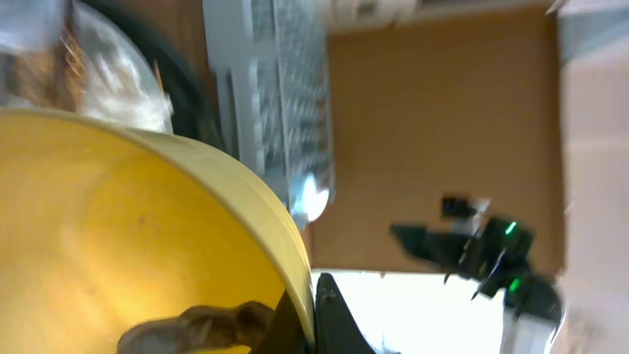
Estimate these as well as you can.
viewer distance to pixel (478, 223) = 19.8 inches
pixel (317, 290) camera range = 3.2 inches
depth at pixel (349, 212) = 41.4 inches
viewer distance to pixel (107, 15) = 10.0 inches
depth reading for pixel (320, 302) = 2.9 inches
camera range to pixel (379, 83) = 38.6 inches
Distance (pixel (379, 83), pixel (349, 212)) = 16.6 inches
